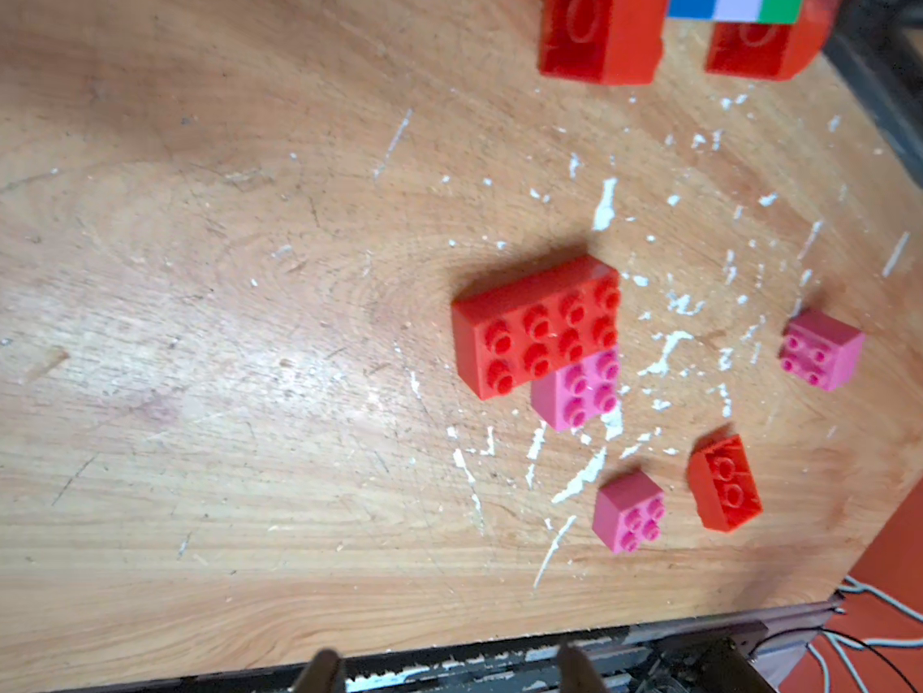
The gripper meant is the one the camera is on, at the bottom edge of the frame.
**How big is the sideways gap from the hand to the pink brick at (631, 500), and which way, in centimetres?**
10 cm to the right.

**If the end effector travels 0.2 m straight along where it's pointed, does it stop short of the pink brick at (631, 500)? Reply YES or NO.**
NO.

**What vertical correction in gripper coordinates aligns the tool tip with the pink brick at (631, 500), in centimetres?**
10 cm down.

